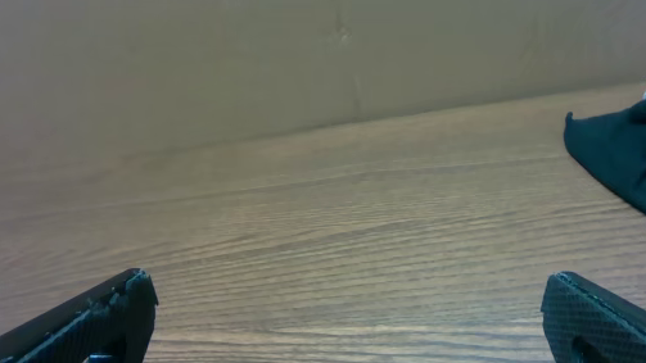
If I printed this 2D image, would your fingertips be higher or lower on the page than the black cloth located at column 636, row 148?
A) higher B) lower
B)
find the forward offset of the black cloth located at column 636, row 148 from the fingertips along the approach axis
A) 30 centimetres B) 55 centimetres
A)
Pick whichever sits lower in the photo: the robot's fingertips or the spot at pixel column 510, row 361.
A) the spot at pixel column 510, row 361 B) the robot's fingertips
A)
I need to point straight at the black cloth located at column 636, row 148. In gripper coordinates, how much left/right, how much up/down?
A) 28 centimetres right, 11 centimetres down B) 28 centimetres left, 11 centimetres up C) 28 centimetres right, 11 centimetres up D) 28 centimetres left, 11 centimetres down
A)
